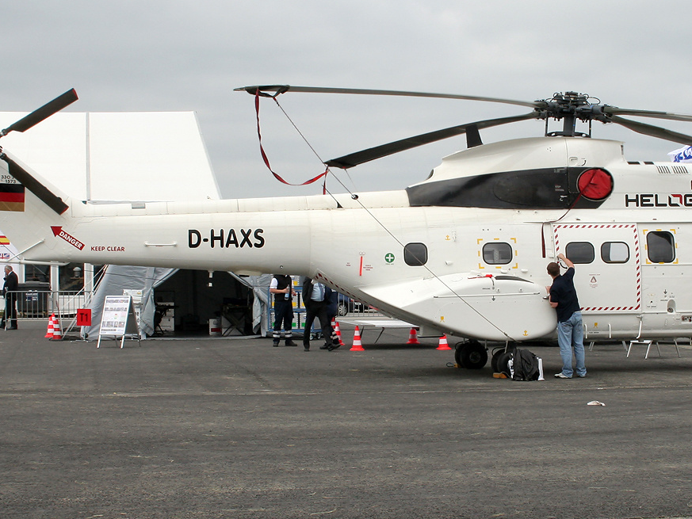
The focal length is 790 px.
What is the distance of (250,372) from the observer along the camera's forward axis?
540 inches

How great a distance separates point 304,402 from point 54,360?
7887mm

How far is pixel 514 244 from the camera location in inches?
518

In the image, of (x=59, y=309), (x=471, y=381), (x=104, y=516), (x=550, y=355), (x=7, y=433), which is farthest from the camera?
(x=59, y=309)

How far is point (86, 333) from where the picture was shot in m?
22.0

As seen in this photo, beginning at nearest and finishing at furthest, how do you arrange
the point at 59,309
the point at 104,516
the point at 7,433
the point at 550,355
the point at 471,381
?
the point at 104,516 < the point at 7,433 < the point at 471,381 < the point at 550,355 < the point at 59,309

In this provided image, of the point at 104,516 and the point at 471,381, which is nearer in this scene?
the point at 104,516

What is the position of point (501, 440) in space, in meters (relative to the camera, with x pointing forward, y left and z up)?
(7.66, -1.50, -1.76)

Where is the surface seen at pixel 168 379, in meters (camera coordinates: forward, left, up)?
(12.66, 2.83, -1.92)

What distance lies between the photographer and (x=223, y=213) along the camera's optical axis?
13222 millimetres

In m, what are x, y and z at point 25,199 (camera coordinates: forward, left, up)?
(13.11, 5.28, 0.99)

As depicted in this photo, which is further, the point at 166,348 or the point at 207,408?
the point at 166,348

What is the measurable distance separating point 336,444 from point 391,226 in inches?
244

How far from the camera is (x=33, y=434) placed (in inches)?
311

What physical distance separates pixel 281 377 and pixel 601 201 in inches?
242

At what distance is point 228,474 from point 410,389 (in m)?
5.42

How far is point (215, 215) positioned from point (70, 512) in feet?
27.0

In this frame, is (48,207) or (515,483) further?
(48,207)

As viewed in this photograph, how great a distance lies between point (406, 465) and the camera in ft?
21.8

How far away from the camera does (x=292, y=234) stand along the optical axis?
1315 cm

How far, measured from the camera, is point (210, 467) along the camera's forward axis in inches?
260

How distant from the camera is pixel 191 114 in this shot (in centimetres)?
3833

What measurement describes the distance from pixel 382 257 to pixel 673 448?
657 centimetres
